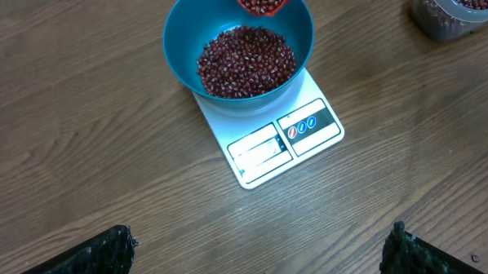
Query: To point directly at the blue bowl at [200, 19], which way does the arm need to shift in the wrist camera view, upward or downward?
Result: Up.
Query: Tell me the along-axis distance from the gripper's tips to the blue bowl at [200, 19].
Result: 30.2 centimetres.
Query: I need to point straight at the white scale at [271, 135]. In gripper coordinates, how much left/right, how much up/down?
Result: Right: 1.2 centimetres, down: 6.6 centimetres.
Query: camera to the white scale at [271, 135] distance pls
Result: 34.4 centimetres.
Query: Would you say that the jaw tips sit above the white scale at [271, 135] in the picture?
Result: No.
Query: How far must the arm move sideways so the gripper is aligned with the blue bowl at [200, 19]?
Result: Left: 7.8 centimetres.
